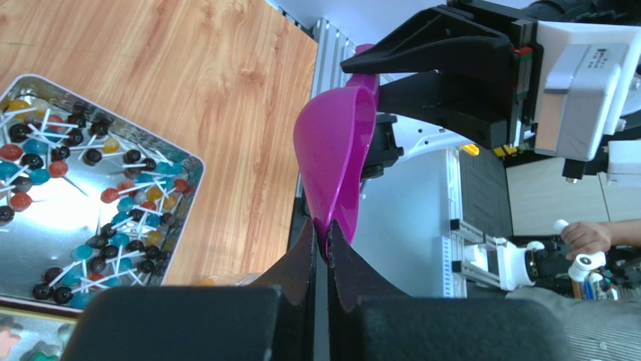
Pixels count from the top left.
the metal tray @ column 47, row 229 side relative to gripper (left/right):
Left
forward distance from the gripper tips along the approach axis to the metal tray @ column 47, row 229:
7.0 cm
